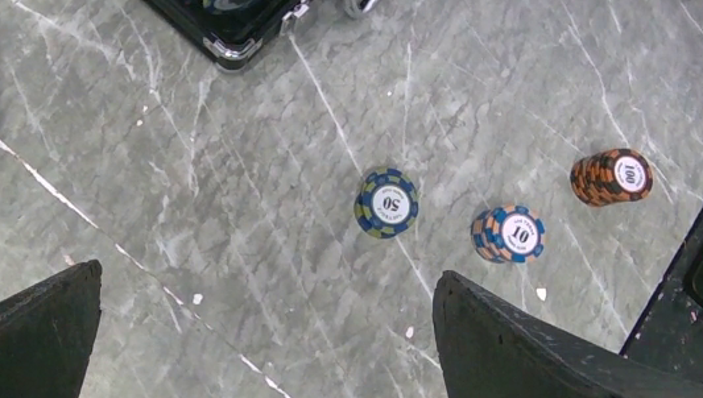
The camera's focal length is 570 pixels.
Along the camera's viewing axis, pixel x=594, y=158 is 44.9 centimetres out.
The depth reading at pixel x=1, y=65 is 34.4 centimetres.
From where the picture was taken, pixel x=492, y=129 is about 44.7 centimetres away.
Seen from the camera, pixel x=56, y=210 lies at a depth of 33.4 centimetres.
